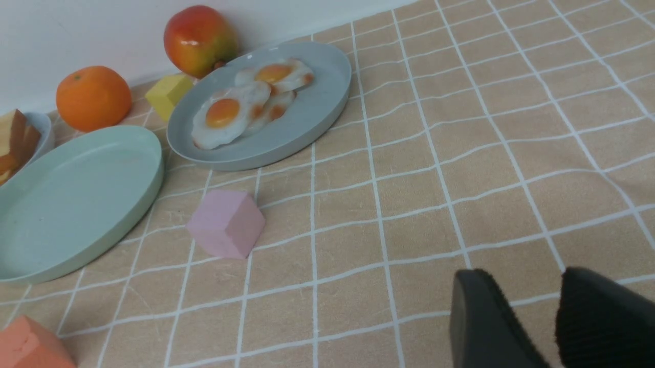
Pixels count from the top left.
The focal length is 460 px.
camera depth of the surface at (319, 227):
0.327 m
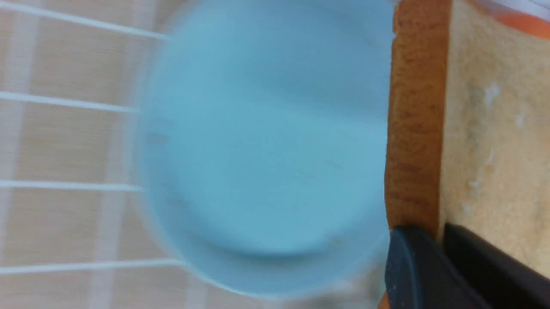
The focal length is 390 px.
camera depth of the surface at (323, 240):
0.241 m
